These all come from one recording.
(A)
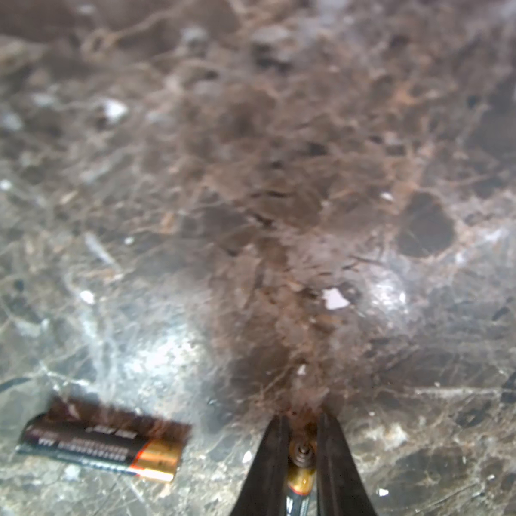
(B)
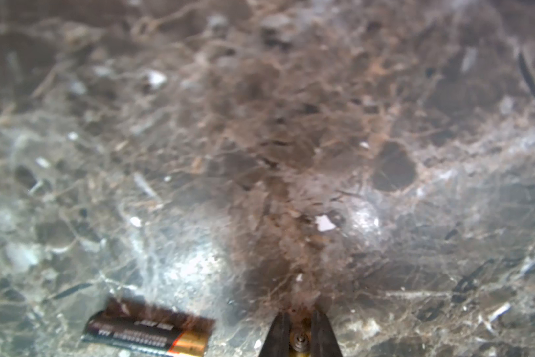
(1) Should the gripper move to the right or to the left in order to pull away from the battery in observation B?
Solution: Right
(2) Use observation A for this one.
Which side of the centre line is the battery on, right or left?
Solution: Left
